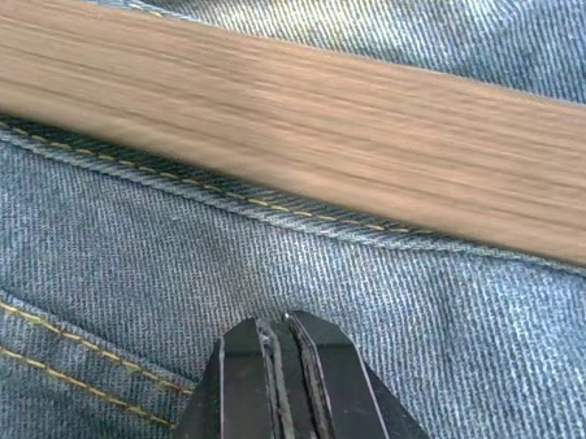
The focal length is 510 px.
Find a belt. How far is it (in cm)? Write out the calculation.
Position in the image: (285, 125)
Edge pixels: (256, 181), (291, 43)
Size in the image = √((291 - 256)² + (181 - 43)²) = 142 px
Actual size ≈ 2.9 cm
Depth = focal length × actual size / size in the image = 510 × 2.9 / 142 = 10.4 cm
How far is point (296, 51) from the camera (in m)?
0.102
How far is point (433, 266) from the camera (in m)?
0.097
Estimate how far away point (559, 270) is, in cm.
9.6
